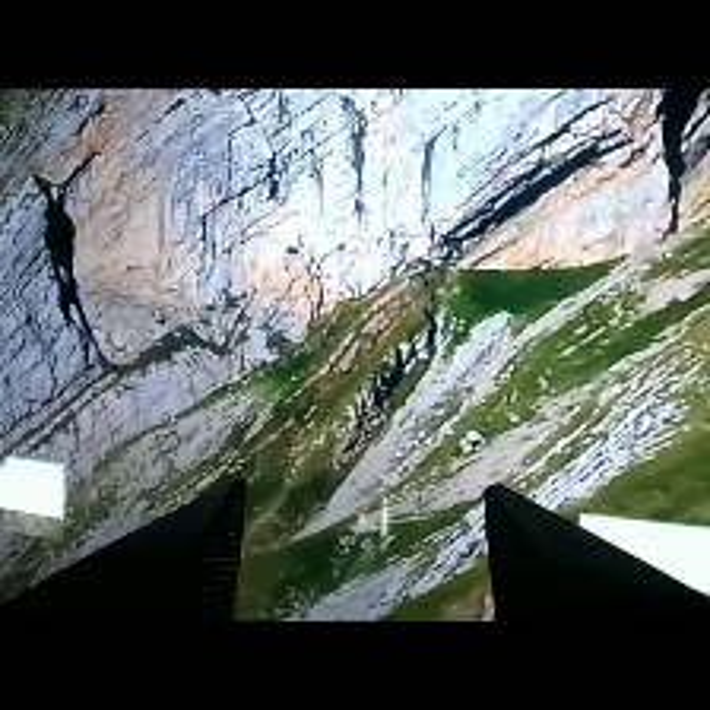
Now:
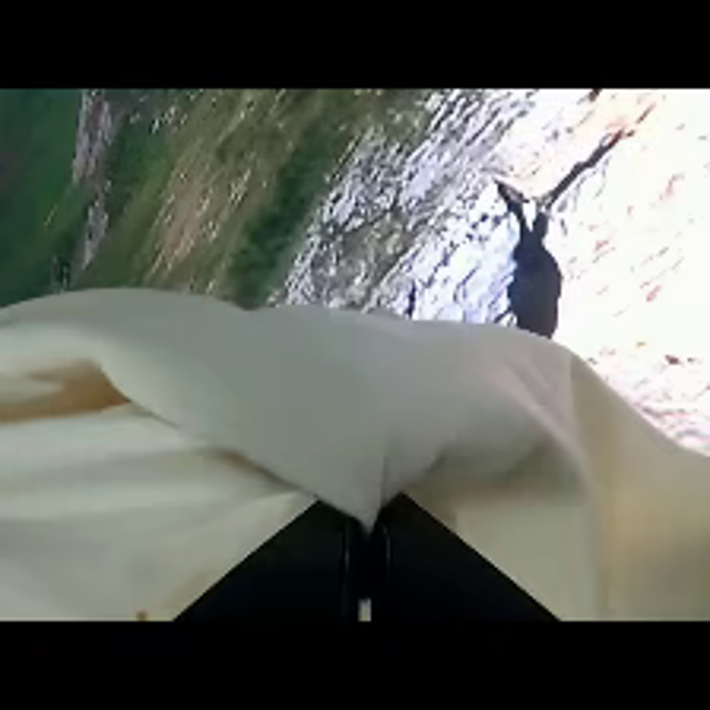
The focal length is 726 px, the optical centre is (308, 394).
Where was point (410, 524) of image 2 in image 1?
on the gripper
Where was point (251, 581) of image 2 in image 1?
on the gripper
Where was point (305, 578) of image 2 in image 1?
on the gripper
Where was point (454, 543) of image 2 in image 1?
on the gripper
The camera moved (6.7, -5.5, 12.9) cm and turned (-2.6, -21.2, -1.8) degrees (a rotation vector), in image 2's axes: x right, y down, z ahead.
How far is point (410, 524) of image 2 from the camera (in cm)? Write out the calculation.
Same point in image 1: it moves with the camera, so can't triangulate
Depth ≈ 13.6 cm
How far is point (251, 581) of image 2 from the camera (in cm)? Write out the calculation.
Same point in image 1: it moves with the camera, so can't triangulate
Depth ≈ 11.0 cm
